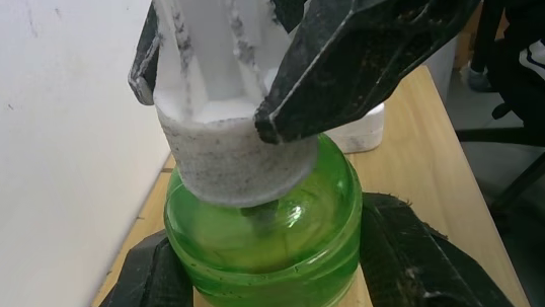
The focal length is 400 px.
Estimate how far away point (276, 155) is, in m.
0.063
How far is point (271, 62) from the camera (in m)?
0.061
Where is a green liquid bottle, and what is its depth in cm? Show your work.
Position in the image: (273, 263)
Opposite edges: (181, 260), (360, 218)
Apparent size = √((360 - 181)² + (260 - 218)²) = 184 px
Real size ≈ 3.6 cm
Distance = focal length · real size / apparent size = 400 · 3.6 / 184 = 7.8 cm
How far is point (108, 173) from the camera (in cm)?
35.8
